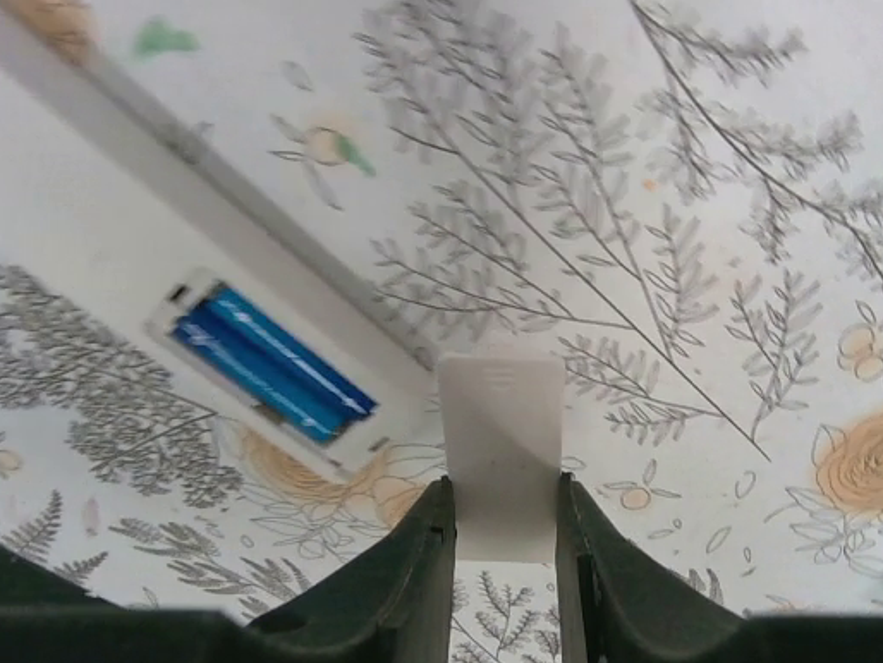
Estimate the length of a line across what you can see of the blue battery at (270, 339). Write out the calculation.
True size ≈ 4.3 cm
Endpoints: (214, 295), (366, 414)
Size in the image = sqrt((366 - 214)^2 + (414 - 295)^2) = 193 px
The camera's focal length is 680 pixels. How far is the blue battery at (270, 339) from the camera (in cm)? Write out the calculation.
Depth = focal length * true size / size in the image = 680 * 4.3 / 193 = 15.2 cm
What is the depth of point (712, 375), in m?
0.183
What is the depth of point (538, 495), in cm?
14.9
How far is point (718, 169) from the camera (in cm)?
15.0
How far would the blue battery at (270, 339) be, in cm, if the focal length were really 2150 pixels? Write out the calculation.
Depth = focal length * true size / size in the image = 2150 * 4.3 / 193 = 47.9 cm
